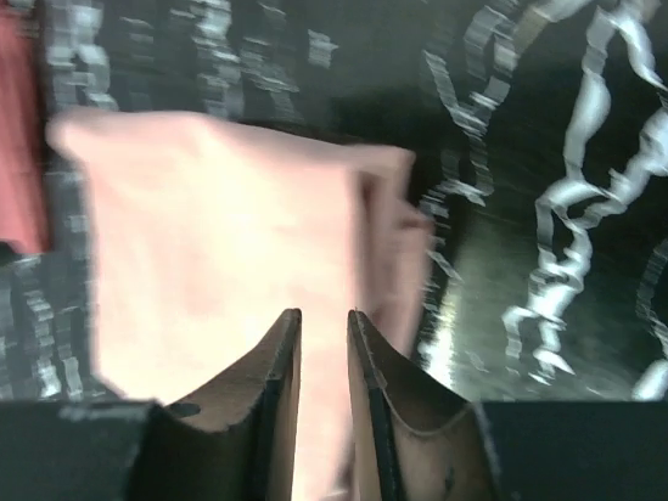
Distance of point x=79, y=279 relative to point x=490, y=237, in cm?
36.4 centimetres
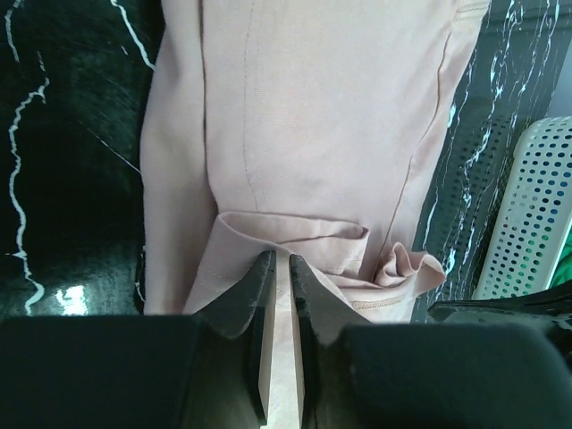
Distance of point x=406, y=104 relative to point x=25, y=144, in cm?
21.0 centimetres
